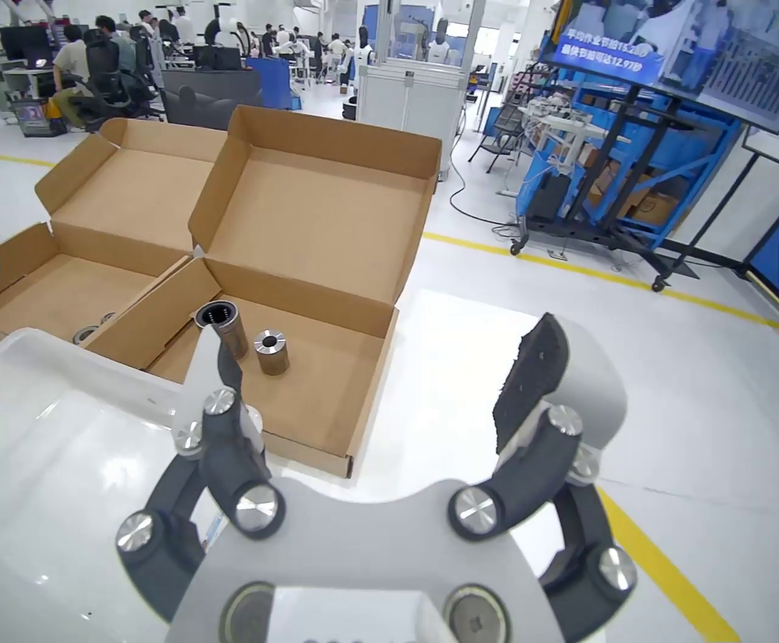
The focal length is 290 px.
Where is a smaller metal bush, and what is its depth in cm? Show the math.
Pixel: (271, 351)
Edge pixels: (268, 329), (274, 376)
Apparent size = sqrt((274 - 268)^2 + (376 - 329)^2) = 47 px
Real size ≈ 6.2 cm
Distance from the camera = focal length * real size / apparent size = 290 * 6.2 / 47 = 38.3 cm
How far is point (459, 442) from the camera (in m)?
0.35
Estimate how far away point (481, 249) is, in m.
1.98
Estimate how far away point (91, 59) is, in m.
2.72
